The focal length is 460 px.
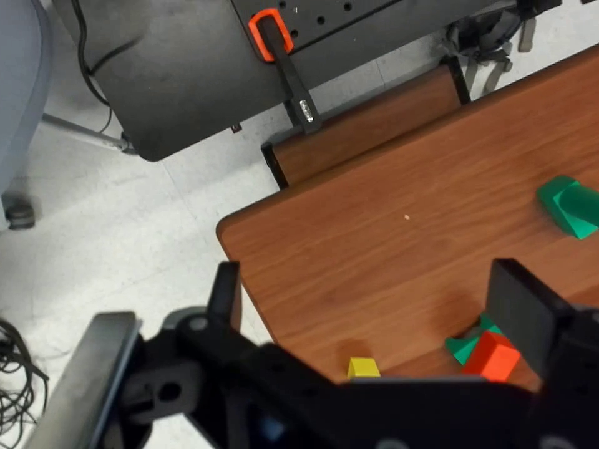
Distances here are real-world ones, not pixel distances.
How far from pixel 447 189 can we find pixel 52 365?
1341 millimetres

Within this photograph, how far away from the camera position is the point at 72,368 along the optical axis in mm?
95

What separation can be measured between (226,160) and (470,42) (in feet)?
2.126

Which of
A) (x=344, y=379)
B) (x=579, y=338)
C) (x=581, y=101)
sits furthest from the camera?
(x=344, y=379)

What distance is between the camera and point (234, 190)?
1.241m

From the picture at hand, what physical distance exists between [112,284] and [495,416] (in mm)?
1347

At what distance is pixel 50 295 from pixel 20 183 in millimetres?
332

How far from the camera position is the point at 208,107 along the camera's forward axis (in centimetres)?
43.3

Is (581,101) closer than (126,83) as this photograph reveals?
No

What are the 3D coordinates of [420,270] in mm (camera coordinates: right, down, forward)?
(135, 51, 514)

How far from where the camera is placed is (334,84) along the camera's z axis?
1.143 metres

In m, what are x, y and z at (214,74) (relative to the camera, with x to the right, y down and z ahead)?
(-0.079, -0.140, 0.425)

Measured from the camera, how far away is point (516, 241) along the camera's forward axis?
0.515 m

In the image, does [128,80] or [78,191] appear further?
[78,191]

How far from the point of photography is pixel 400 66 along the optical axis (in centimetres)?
113.9

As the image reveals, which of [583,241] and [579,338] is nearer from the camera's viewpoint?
[579,338]

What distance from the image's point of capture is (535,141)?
1.588 feet

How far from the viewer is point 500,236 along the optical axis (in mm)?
512

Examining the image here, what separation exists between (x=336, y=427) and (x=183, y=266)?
1.275 m

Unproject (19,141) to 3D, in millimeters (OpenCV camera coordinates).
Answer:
(-457, -136, 740)

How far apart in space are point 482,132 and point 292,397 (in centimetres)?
45.6

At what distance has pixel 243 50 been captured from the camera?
423 millimetres

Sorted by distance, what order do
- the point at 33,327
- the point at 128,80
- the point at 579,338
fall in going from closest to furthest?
the point at 579,338
the point at 128,80
the point at 33,327
